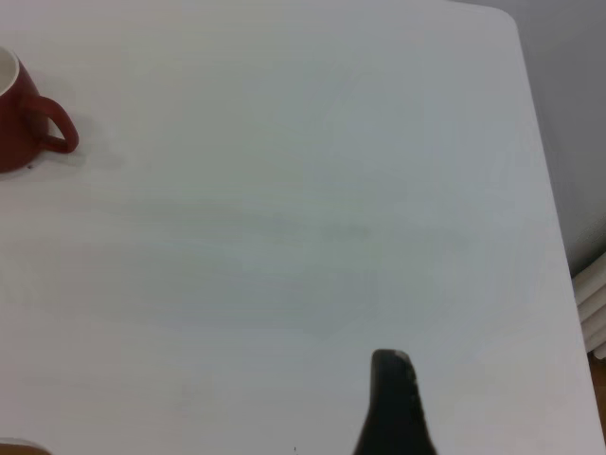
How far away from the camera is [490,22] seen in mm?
712

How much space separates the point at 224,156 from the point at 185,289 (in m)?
0.147

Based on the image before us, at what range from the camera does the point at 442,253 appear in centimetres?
54.0

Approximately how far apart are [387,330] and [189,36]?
0.393 metres

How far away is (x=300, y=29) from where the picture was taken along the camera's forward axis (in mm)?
672

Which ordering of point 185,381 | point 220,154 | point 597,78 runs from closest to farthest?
point 185,381 < point 220,154 < point 597,78

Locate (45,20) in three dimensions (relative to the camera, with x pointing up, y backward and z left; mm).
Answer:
(233, -637, 276)

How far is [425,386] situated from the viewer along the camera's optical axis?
47.5 centimetres

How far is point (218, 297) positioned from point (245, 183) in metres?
0.122

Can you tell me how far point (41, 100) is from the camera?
48.6 centimetres

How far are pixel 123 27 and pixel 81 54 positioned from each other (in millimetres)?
58

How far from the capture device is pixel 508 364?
0.492 metres

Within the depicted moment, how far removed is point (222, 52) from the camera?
64.1cm

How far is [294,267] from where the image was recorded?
1.696ft

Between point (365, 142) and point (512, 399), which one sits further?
point (365, 142)

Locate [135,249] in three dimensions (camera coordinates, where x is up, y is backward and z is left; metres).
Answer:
(-0.015, -0.510, 0.143)

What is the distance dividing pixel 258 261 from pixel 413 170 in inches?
7.50

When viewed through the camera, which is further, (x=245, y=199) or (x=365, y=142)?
(x=365, y=142)

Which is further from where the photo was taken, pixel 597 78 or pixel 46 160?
pixel 597 78

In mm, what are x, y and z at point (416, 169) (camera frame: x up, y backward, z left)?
(64, -587, -120)

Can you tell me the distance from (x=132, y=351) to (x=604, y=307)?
3.776 ft

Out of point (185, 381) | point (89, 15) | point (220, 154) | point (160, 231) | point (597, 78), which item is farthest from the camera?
point (597, 78)

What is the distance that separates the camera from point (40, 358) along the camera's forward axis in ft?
1.489
